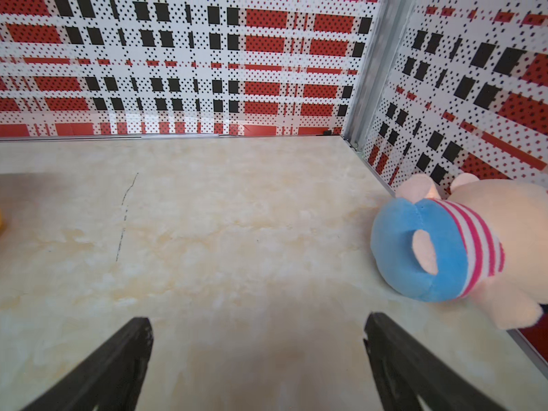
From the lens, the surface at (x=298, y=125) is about 19 inches away.
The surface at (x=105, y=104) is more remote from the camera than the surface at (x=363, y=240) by 5 inches.
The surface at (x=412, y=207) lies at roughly 8 inches from the camera.
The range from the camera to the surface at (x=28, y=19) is 12 inches.
